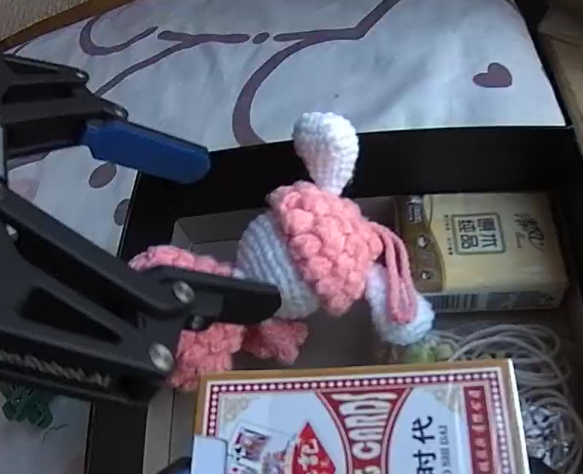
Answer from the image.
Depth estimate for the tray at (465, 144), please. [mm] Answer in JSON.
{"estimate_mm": 231}
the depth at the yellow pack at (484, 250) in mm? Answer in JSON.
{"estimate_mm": 236}
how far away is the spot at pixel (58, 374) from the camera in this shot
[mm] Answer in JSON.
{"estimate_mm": 122}
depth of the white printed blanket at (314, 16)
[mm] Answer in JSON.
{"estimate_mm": 403}
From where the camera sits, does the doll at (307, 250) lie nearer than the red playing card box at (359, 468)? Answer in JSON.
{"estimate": false}
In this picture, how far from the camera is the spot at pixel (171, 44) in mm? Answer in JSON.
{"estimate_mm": 431}
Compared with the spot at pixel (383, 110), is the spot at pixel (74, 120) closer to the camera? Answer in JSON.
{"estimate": true}
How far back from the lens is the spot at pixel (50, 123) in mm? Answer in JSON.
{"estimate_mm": 189}
